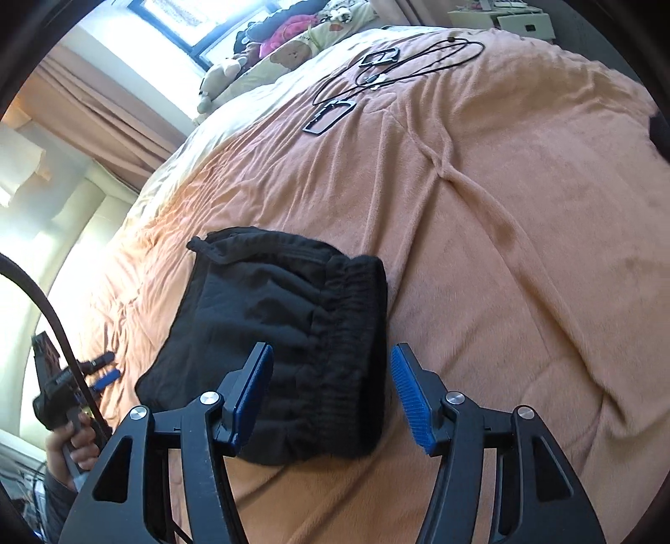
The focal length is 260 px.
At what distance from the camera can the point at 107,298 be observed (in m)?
0.718

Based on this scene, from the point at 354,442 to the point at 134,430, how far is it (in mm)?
109

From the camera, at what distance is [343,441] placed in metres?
0.125

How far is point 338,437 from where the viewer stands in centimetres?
12.5

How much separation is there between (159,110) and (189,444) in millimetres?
1734

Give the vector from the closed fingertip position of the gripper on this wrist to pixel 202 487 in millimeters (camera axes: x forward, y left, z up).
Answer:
(-89, 31, -10)

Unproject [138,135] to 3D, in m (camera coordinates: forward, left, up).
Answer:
(1.051, 1.151, 0.857)

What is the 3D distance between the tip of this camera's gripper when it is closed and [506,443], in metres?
0.090

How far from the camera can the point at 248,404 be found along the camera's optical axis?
0.078m

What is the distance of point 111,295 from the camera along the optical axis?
72.4cm

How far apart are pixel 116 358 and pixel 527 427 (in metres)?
0.888

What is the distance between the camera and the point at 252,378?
86mm

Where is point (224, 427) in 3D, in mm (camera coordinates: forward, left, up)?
(65, 32, -43)

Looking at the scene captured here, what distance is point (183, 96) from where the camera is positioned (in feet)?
3.789

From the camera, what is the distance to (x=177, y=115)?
1118mm

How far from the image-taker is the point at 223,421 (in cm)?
6.6

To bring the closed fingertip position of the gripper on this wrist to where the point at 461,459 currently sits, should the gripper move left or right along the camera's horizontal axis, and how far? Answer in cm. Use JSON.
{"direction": "right", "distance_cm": 3.1}

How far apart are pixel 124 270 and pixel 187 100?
46.27 inches

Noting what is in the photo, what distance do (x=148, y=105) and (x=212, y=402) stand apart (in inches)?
68.20

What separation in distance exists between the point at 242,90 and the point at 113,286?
1126mm

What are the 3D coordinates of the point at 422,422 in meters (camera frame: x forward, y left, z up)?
(0.070, -0.027, -0.044)
